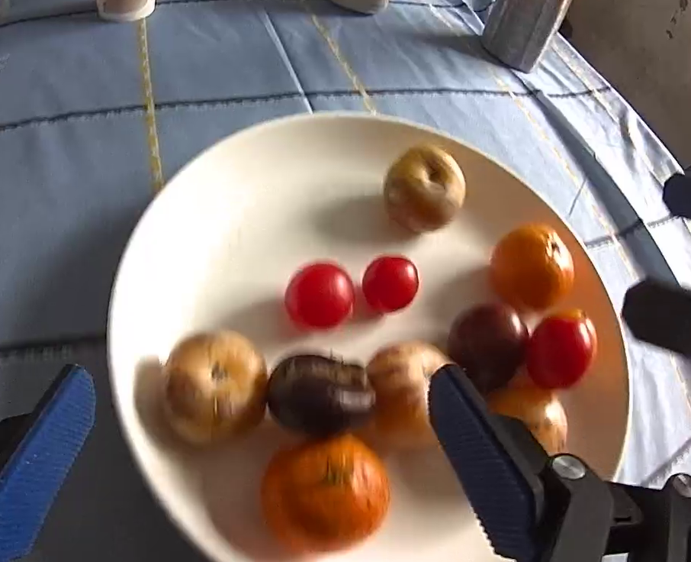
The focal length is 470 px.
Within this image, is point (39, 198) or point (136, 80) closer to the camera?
point (39, 198)

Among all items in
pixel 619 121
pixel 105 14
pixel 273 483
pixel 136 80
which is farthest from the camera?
pixel 619 121

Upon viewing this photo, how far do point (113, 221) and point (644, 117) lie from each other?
1.633 m

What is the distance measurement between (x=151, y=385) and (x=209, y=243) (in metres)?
0.077

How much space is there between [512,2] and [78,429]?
1.579 ft

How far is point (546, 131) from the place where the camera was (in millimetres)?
377

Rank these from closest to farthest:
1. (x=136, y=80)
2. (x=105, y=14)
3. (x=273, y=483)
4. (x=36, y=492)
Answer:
(x=36, y=492), (x=273, y=483), (x=136, y=80), (x=105, y=14)

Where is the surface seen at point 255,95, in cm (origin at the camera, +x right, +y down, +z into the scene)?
(-6.1, -13.0, 30.6)

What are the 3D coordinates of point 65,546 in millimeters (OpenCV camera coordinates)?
(-107, 112, 143)

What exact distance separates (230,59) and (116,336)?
0.255 metres

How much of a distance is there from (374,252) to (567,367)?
4.57 inches

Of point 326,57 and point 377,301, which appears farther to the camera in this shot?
point 326,57

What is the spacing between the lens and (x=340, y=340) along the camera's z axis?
0.217 m

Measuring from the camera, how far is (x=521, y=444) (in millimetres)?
86

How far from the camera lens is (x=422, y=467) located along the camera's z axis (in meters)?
0.194

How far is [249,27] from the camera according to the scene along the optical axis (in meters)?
0.356

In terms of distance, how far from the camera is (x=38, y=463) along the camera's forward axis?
73mm

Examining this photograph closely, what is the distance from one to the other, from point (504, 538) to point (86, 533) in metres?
0.161

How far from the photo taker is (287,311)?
0.200 meters

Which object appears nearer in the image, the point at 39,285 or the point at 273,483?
the point at 273,483

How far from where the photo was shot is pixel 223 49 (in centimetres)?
33.0

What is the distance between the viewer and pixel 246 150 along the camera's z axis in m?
0.229

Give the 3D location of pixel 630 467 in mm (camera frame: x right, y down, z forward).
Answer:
(175, 112, 228)
